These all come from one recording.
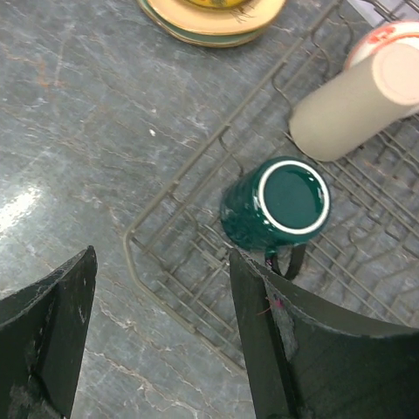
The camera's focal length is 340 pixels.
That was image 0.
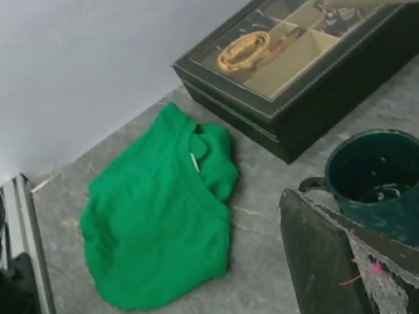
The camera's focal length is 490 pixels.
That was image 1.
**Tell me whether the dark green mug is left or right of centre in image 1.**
right

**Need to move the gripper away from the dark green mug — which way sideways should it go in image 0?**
left

